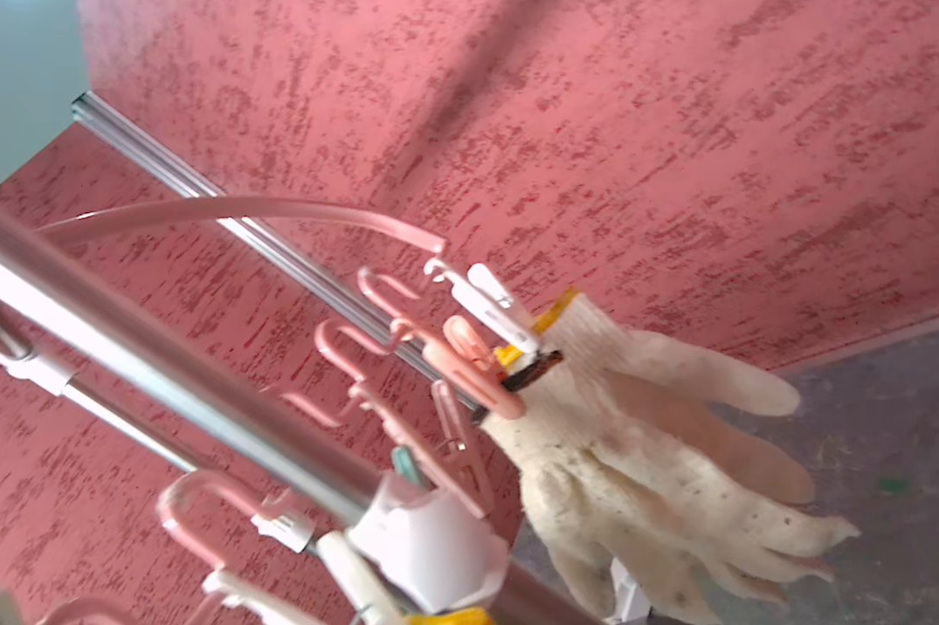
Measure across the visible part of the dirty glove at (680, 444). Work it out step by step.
Actual size ≈ 15.7 cm
Opposite edges: (527, 518), (794, 389)
Apparent size = √((794 - 527)² + (518 - 389)²) = 297 px
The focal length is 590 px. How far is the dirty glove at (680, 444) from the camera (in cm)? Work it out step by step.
Distance from the camera = focal length × actual size / apparent size = 590 × 15.7 / 297 = 31.2 cm
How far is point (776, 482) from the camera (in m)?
0.315
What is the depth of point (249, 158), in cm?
86.2
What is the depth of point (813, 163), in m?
0.506
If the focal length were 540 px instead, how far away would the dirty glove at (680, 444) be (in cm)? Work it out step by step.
Distance from the camera = focal length × actual size / apparent size = 540 × 15.7 / 297 = 28.5 cm
